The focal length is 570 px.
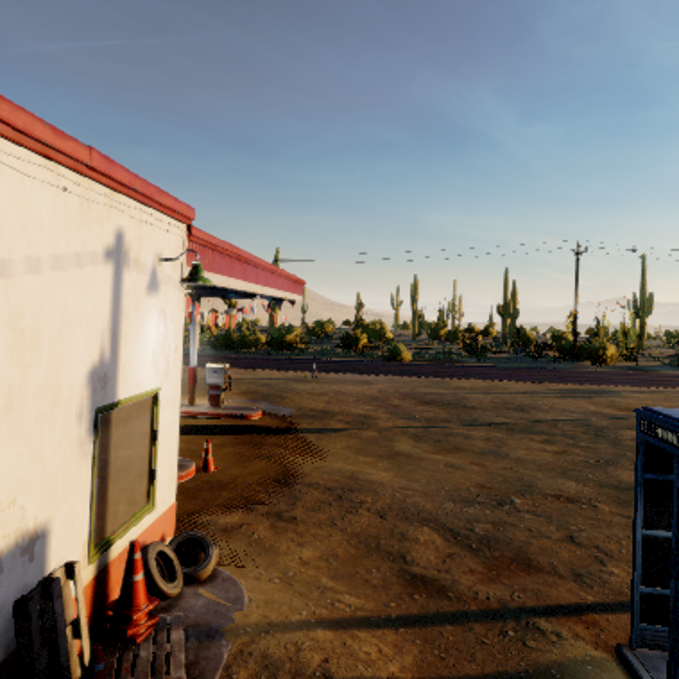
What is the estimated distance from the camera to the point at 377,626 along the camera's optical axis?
22.9 ft

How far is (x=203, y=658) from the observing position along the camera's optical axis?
6.02 meters

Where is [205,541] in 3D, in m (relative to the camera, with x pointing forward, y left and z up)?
(7.85, 1.87, -2.74)

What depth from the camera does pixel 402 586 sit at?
8041mm

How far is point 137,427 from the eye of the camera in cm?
686

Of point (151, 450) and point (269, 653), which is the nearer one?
point (269, 653)

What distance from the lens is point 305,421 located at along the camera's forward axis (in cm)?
1898

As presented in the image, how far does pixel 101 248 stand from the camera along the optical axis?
553 cm

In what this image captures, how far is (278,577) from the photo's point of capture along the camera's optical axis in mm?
7970

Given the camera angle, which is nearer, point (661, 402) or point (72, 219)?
point (72, 219)

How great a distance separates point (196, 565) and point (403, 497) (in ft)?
16.7

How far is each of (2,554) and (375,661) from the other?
12.7 ft

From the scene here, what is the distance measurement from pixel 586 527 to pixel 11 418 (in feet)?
31.9

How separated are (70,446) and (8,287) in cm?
179

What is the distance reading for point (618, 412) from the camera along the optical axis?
22.1 m

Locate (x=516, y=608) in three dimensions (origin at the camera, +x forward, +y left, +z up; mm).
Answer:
(7725, -2151, -3329)

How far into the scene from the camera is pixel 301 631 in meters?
6.64

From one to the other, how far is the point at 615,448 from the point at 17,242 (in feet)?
53.6

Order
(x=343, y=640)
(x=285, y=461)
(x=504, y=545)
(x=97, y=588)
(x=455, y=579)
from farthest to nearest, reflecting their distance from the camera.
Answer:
(x=285, y=461), (x=504, y=545), (x=455, y=579), (x=343, y=640), (x=97, y=588)

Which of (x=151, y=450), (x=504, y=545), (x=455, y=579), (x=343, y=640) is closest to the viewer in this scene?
(x=343, y=640)

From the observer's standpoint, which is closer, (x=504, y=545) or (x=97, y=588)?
(x=97, y=588)

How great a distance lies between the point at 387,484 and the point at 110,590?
23.8 ft

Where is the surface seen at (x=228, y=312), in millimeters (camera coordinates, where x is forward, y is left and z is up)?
(21466, 4324, 1058)
